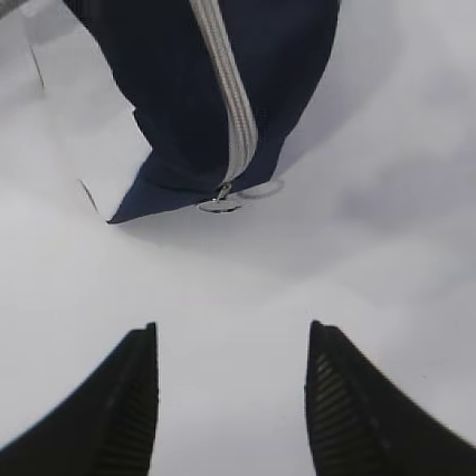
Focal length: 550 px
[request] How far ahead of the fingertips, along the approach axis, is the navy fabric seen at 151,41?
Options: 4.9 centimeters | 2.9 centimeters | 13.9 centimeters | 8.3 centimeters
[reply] 13.9 centimeters
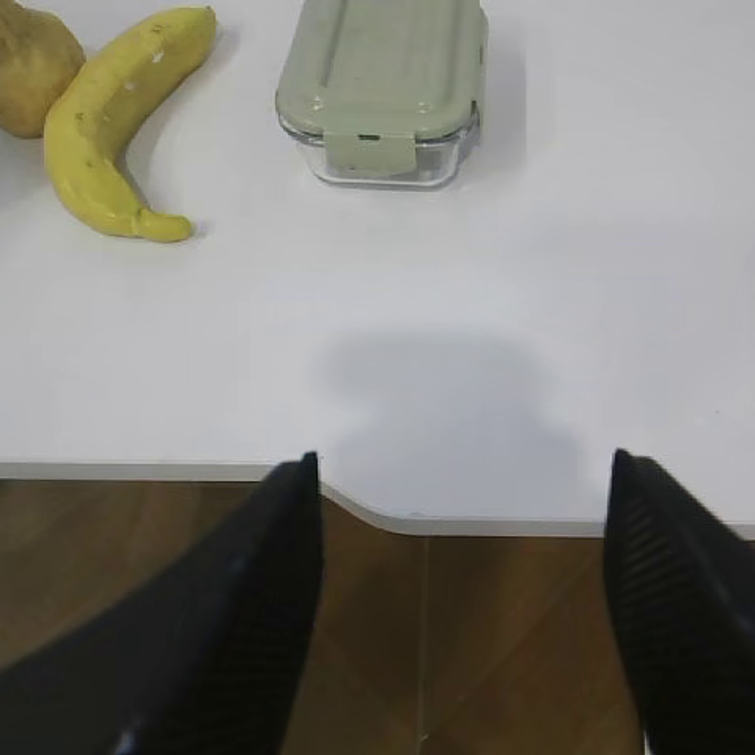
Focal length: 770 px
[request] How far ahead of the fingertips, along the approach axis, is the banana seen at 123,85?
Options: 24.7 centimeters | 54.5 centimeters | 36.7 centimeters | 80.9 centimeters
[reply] 36.7 centimeters
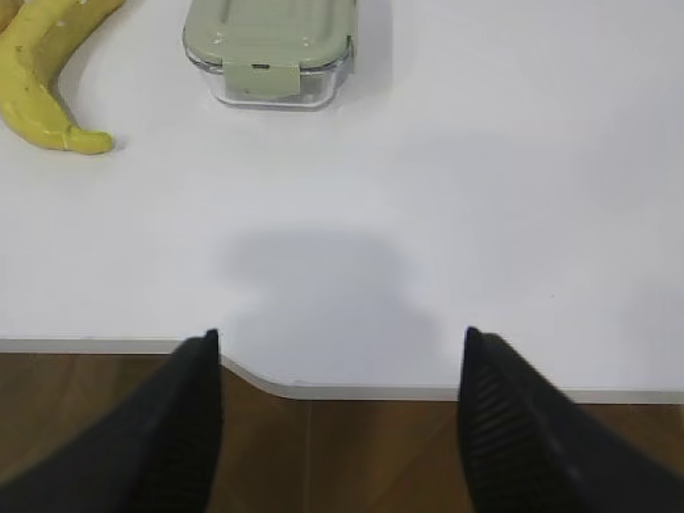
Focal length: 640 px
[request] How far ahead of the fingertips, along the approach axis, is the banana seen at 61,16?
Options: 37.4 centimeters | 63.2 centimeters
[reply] 37.4 centimeters
